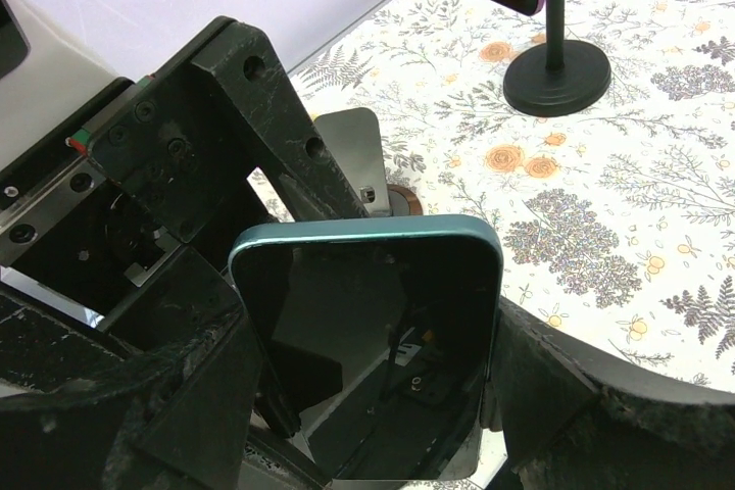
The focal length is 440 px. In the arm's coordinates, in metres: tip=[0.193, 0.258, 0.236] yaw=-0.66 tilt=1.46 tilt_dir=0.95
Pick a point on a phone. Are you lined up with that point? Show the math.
Phone: pixel (369, 293)
Where the gripper would land if lowered vertically: (375, 304)
Error right in the image ≈ 0.008 m
Error up in the image ≈ -0.012 m (as if seen from straight overhead; perspective puts the point's pixel above the landing spot)
Image right, in the arm's axes = (cos(yaw), sin(yaw)) = (cos(-0.66), sin(-0.66)) = (0.790, -0.613)
Image up, in the arm's axes = (-sin(yaw), cos(yaw)) = (0.613, 0.790)
Move = error right × image right + error up × image up = 0.008 × (0.790, -0.613) + (-0.012) × (0.613, 0.790) = (-0.001, -0.014) m
Target = tip + move = (0.193, 0.258) + (-0.001, -0.014) = (0.192, 0.244) m
Distance to move = √((-0.001)² + (-0.014)²) = 0.014 m
Lined up (within 0.02 m)? 0.014 < 0.02, so yes
